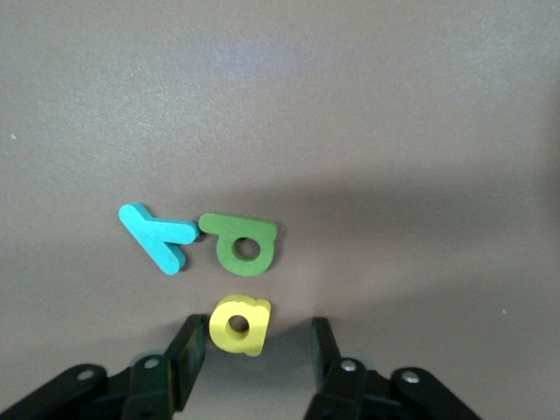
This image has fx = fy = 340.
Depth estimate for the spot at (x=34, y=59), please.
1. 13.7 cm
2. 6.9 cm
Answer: 1. 13.7 cm
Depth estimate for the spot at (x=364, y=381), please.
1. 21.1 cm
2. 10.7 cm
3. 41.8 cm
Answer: 2. 10.7 cm
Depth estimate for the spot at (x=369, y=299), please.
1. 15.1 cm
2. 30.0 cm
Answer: 1. 15.1 cm
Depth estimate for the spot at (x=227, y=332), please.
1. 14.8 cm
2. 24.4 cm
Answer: 1. 14.8 cm
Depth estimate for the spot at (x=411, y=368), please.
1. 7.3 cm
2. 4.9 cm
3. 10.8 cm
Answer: 3. 10.8 cm
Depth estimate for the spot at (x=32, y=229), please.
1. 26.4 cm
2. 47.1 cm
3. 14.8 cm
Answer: 3. 14.8 cm
